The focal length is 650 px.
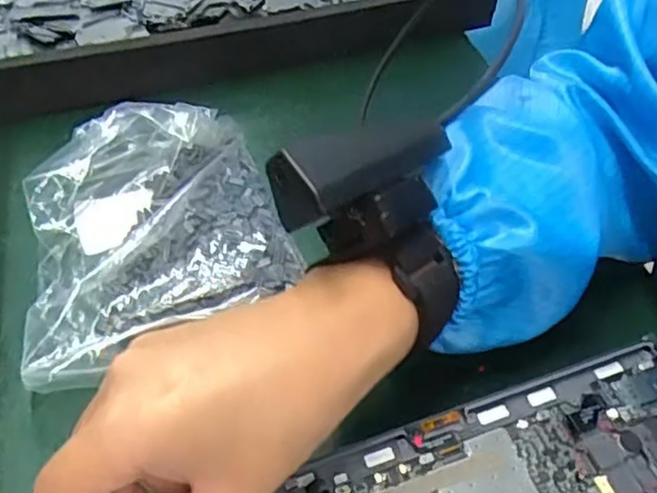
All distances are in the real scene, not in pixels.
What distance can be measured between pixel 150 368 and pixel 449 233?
126mm

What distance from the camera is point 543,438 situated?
28.2cm

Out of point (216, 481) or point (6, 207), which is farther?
point (6, 207)

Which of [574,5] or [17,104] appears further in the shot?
[574,5]

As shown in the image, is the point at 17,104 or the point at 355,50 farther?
the point at 355,50

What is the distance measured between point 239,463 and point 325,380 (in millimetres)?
40

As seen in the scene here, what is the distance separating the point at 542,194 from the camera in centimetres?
28.5

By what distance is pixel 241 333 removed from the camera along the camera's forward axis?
23.4 cm

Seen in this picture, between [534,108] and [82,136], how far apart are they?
259 millimetres

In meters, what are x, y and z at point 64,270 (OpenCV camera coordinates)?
(-0.150, 0.014, 0.373)

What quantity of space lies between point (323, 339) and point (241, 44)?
302 millimetres

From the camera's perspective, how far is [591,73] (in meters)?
0.33

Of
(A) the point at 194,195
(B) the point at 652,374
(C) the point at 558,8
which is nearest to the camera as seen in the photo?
(B) the point at 652,374

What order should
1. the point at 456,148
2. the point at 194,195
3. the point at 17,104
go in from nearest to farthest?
the point at 456,148
the point at 194,195
the point at 17,104

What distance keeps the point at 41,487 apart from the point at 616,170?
279mm

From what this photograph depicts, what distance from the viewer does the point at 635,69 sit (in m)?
0.29

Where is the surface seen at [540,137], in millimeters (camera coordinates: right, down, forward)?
(95, -49, 294)

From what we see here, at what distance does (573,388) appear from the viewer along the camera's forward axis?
0.974ft

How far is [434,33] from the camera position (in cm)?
51.0

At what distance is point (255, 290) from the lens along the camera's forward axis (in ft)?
1.15

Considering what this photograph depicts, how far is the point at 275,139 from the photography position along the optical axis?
454mm

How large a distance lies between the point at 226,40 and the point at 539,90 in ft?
0.78

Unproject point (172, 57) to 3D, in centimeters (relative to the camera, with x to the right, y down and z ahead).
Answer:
(-11.0, -13.2, 45.9)
